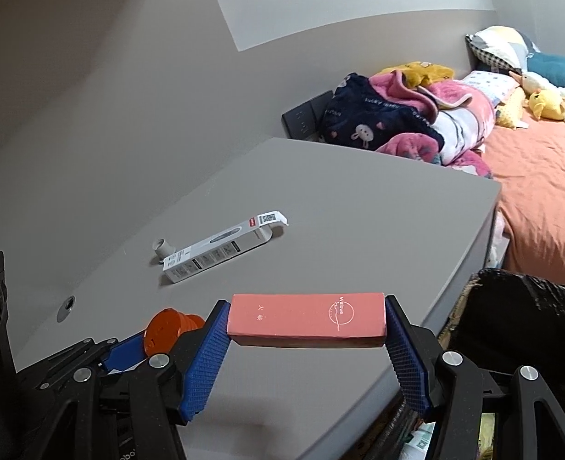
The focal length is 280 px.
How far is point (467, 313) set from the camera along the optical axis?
318 mm

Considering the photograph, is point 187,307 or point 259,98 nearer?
point 187,307

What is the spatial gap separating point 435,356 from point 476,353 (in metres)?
0.401

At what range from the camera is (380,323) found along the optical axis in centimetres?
9.8

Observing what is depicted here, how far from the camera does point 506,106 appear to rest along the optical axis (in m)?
0.836

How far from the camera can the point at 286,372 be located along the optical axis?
210 mm

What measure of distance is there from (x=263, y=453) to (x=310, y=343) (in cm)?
13.6

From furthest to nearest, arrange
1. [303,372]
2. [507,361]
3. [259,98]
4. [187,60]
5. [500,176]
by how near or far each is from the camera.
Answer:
[500,176], [259,98], [187,60], [507,361], [303,372]

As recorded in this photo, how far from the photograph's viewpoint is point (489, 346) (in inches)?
12.73

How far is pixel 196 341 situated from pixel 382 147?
50.7 centimetres

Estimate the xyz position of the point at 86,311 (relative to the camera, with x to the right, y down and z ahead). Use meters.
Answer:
(-0.342, 0.138, 0.387)

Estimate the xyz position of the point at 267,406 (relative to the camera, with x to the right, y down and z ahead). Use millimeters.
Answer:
(-14, 139, 191)

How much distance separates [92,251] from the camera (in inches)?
18.46

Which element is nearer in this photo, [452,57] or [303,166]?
[303,166]

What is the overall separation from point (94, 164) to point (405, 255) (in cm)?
51.6

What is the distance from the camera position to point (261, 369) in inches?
8.66

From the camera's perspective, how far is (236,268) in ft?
1.081

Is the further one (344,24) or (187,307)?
(344,24)

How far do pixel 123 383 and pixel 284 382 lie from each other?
0.162m

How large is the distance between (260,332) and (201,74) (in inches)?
21.09

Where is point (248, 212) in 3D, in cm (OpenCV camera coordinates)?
(-5.0, -2.5, 41.6)

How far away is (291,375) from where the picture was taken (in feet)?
0.679

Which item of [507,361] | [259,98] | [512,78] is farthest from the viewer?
[512,78]
